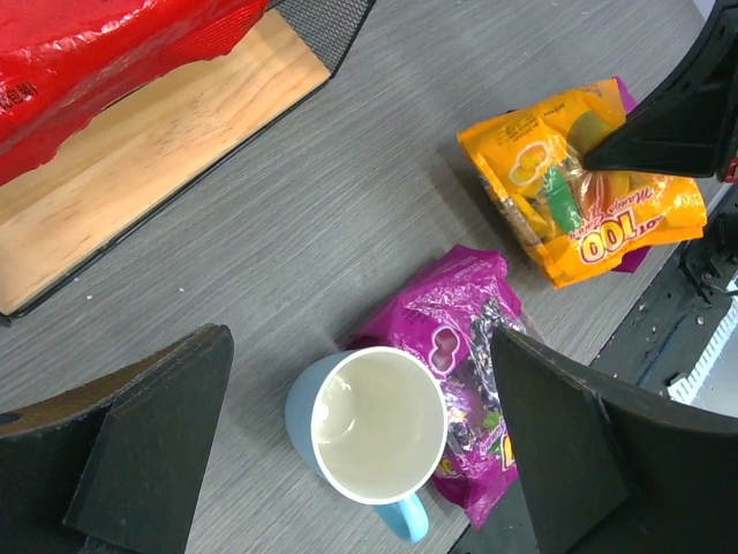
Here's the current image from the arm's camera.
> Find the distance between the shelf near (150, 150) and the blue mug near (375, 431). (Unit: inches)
10 in.
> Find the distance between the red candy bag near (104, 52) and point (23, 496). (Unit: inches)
4 in.
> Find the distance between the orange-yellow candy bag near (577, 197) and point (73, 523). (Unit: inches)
14 in.
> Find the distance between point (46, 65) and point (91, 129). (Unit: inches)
9 in.
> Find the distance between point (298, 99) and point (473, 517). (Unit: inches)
14 in.
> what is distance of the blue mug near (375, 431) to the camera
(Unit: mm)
303 mm.
